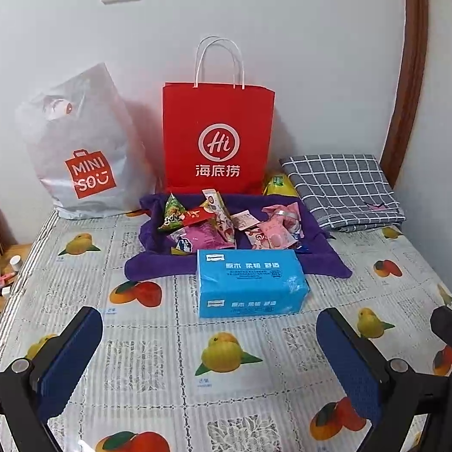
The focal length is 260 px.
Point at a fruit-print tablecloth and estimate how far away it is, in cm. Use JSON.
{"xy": [145, 366], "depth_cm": 29.8}
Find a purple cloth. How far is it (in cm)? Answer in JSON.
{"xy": [154, 267], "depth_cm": 41.2}
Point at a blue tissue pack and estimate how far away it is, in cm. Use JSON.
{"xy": [248, 282], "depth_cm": 34.9}
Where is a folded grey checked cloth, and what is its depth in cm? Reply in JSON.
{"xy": [342, 190], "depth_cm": 62.2}
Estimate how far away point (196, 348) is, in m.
0.326
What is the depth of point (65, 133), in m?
0.408
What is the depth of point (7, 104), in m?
0.473
